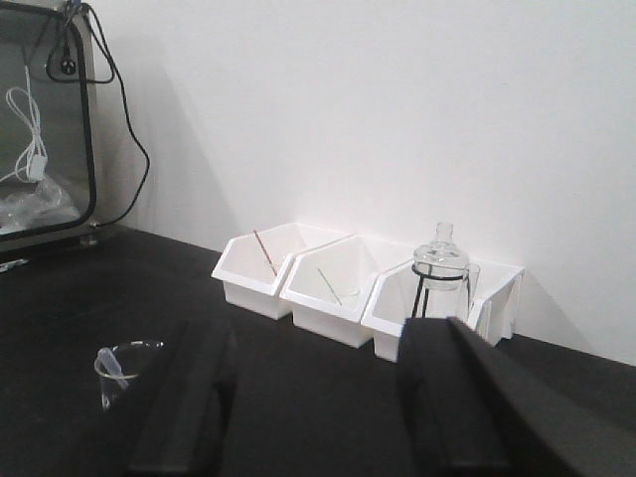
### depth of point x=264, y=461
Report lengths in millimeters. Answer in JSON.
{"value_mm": 518}

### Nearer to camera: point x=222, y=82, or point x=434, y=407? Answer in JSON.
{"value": "point x=434, y=407"}

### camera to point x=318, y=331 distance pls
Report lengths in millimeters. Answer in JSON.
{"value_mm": 793}

